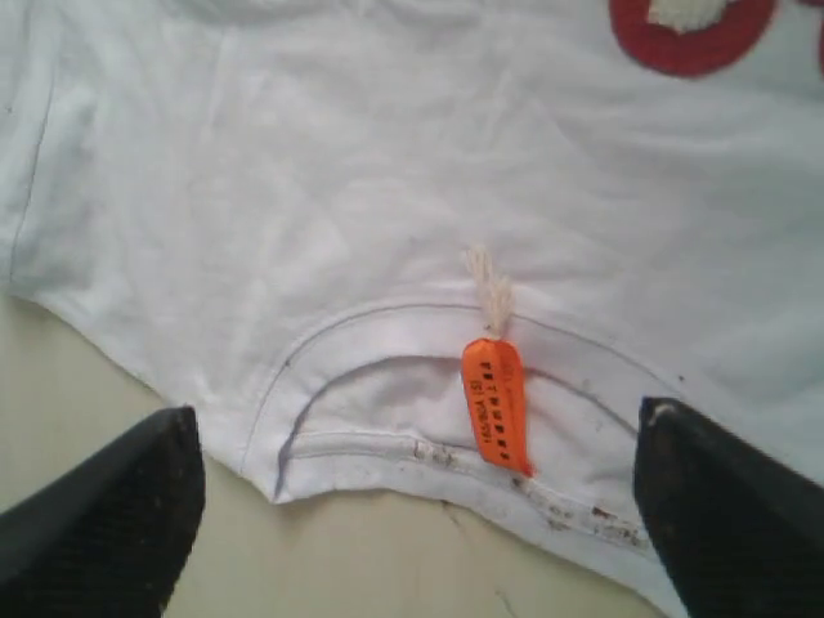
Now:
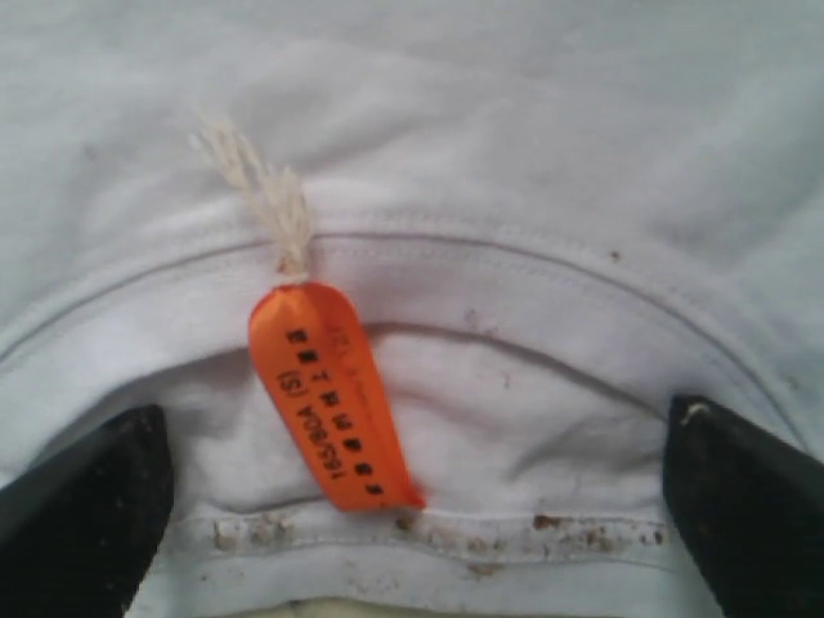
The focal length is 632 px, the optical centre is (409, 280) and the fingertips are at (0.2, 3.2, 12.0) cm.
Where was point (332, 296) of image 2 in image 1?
[510, 350]
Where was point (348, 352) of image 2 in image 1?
[510, 379]
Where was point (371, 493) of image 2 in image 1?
[502, 457]
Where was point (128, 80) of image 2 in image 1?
[440, 212]
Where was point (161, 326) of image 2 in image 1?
[420, 334]
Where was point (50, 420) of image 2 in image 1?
[354, 359]
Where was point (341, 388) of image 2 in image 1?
[501, 397]
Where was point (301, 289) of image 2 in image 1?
[494, 343]
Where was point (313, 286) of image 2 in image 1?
[501, 343]
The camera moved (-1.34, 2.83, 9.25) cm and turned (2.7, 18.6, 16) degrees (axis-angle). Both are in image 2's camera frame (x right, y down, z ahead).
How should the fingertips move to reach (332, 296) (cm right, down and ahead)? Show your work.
Match in image 1: (510, 350)
Lens distortion: small
With the camera's turn undone = (510, 350) rotated by (-2.7, -18.6, -16) degrees = (325, 378)
Shift in y = 378 − 296 = 82 px
Pixels from centre = 378 − 280 = 98 px
Depth = (focal length × move down − pixels from centre × move ahead) ÷ shift = (632 × 2.83 − 98 × 9.25) ÷ 82 = (1788.56 − 906.5) ÷ 82 = 882.06 ÷ 82 = 10.8 cm
Right of the camera = (x − centre x) × depth ÷ focal length = (332 − 409) × 10.8 ÷ 632 = -1.3 cm
Down from the camera = (y − centre y) × depth ÷ focal length = (296 − 280) × 10.8 ÷ 632 = 0.3 cm
From the fingertips = (right, down, depth) − fingertips = (-1.3, 0.3, 10.8) − (0.2, 3.2, 12.0) = (-1.5, -2.9, -1.2) cm
Between the fingers? no
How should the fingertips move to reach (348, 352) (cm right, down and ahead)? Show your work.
Match in image 1: (510, 379)
Lens distortion: small
With the camera's turn undone = (510, 379) rotated by (-2.7, -18.6, -16) degrees = (334, 406)
Shift in y = 406 − 352 = 54 px
Pixels from centre = 406 − 280 = 126 px
Depth = (focal length × move down − pixels from centre × move ahead) ÷ shift = (632 × 2.83 − 126 × 9.25) ÷ 54 = (1788.56 − 1165.5) ÷ 54 = 623.06 ÷ 54 = 11.5 cm
Right of the camera = (x − centre x) × depth ÷ focal length = (348 − 409) × 11.5 ÷ 632 = -1.1 cm
Down from the camera = (y − centre y) × depth ÷ focal length = (352 − 280) × 11.5 ÷ 632 = 1.3 cm
From the fingertips = (right, down, depth) − fingertips = (-1.1, 1.3, 11.5) − (0.2, 3.2, 12.0) = (-1.3, -1.9, -0.5) cm
Between the fingers? no
